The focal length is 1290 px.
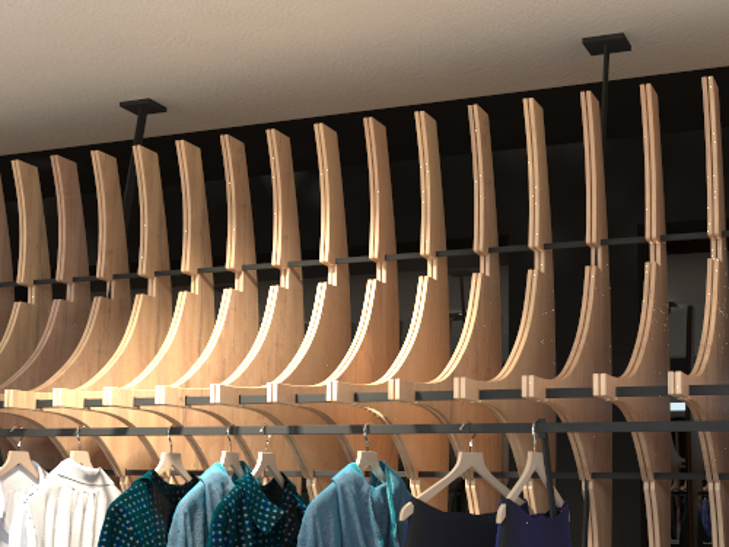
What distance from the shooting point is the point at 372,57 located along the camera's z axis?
462cm

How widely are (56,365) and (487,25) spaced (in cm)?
198

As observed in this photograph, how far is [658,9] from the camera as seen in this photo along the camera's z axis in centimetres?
418

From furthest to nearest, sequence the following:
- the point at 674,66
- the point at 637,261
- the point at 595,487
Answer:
the point at 637,261
the point at 674,66
the point at 595,487

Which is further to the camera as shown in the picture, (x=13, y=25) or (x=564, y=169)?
(x=564, y=169)

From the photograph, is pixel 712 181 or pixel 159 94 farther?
pixel 159 94

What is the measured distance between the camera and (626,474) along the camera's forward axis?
385 centimetres

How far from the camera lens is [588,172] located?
4.14 m

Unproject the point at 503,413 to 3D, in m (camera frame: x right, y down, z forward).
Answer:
(0.40, 0.40, 3.71)

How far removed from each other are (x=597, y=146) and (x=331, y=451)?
1.32 meters

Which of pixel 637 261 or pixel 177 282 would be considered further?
pixel 177 282

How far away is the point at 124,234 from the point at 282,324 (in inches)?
33.0

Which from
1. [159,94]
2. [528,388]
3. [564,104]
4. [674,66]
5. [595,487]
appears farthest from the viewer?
[564,104]

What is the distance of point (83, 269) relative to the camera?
196 inches

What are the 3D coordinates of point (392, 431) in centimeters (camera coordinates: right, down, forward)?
(8, 44, 358)

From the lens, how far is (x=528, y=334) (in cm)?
400

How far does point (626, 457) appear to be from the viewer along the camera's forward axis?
5811 millimetres

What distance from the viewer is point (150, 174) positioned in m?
4.79

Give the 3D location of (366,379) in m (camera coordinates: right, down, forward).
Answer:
(0.01, 0.35, 4.21)

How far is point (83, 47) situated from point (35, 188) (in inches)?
29.8

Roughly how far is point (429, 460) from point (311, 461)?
386mm

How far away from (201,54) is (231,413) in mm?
1315

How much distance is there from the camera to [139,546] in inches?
140
